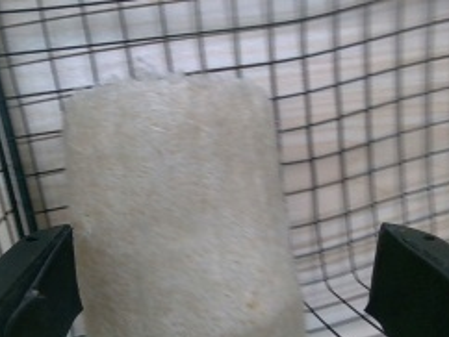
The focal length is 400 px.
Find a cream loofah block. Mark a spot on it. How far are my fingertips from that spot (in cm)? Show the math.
Where the fingertips would meet: at (222, 245), depth ≈ 11.2 cm
Cream loofah block: at (192, 300), depth ≈ 9.2 cm
Ahead = object depth - fingertip depth = 9.2 - 11.2 = -2.0 cm
Right of the fingertips ≈ -0.9 cm
Down from the fingertips ≈ 1.2 cm
Total distance = √(ahead² + right² + down²) = √((-2.0)² + (-0.9)² + 1.2²) = 2.5 cm
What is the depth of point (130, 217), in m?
0.091
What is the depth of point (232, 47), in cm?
14.5
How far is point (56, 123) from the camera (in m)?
0.140
